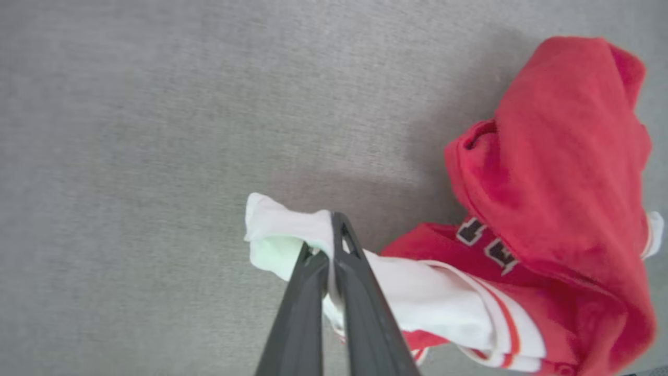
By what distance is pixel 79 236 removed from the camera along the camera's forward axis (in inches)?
5.61

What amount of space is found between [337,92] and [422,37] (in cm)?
7.0

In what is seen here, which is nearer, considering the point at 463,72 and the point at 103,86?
the point at 103,86

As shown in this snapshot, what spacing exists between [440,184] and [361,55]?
0.10m

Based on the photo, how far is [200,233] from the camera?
6.09 inches

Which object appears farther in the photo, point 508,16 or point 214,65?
point 508,16

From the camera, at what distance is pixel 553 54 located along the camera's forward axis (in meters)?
0.14

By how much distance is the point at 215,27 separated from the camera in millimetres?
147

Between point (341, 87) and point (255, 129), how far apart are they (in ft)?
0.19

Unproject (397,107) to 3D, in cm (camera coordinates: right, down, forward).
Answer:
(4.2, -4.8, 16.8)

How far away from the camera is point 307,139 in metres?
0.16

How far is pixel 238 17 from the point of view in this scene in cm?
14.8

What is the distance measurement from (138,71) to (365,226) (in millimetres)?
167

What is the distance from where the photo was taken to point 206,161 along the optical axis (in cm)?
15.0

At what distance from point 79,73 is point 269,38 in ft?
0.36

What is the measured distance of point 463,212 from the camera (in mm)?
186

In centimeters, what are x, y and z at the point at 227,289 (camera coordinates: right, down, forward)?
(-7.0, 7.1, 16.4)

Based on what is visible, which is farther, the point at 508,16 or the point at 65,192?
the point at 508,16

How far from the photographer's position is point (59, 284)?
145 mm

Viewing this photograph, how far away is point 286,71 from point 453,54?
11.4cm

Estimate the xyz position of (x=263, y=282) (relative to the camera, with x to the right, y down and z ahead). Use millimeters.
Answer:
(-47, 68, 168)
